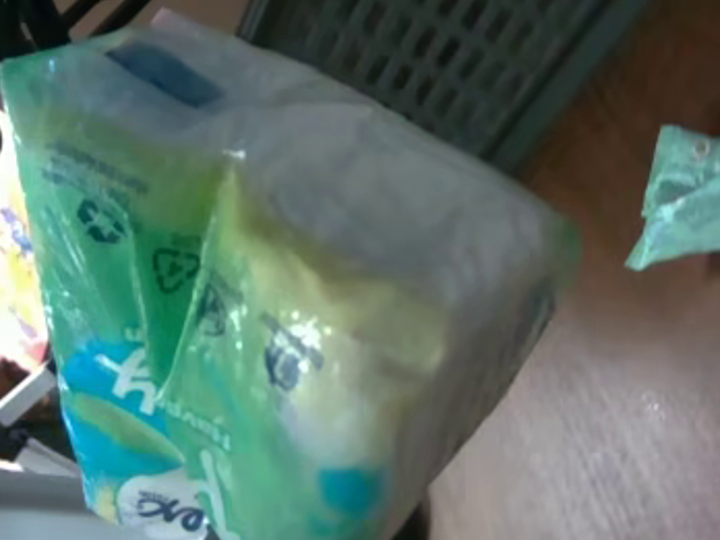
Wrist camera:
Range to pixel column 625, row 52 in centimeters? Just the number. 56.5
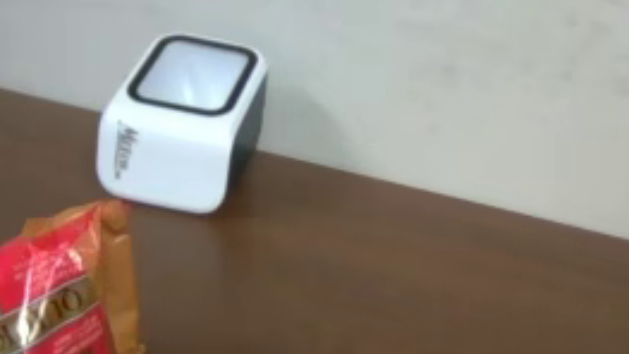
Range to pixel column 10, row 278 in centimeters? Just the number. 32.4
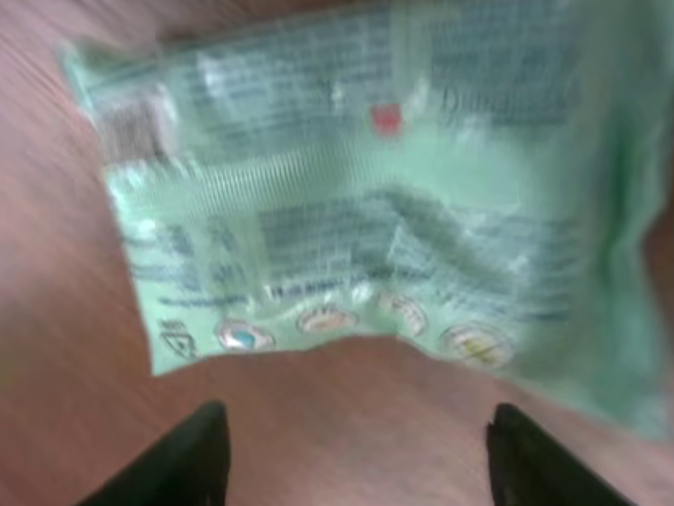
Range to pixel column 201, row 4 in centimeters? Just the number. 12.2
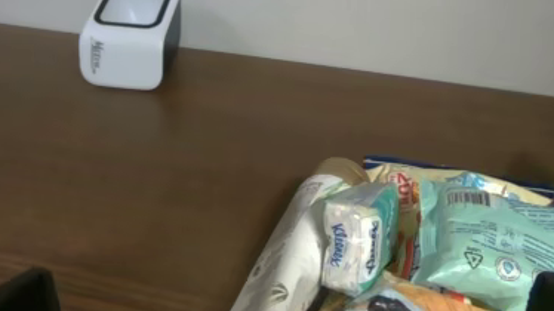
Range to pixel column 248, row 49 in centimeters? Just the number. 63.4
